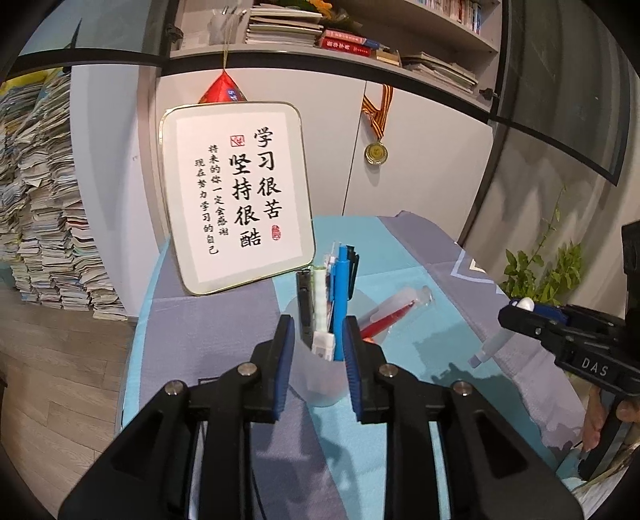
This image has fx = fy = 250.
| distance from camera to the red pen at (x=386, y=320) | 16.2 centimetres. |
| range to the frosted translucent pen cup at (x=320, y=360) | 14.8 centimetres. |
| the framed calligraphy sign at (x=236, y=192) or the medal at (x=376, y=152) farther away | The medal. |
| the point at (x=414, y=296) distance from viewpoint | 14.5 centimetres. |
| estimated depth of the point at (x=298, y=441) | 17.1 centimetres. |
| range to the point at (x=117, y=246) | 52.9 centimetres. |
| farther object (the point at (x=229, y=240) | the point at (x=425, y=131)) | The point at (x=425, y=131). |
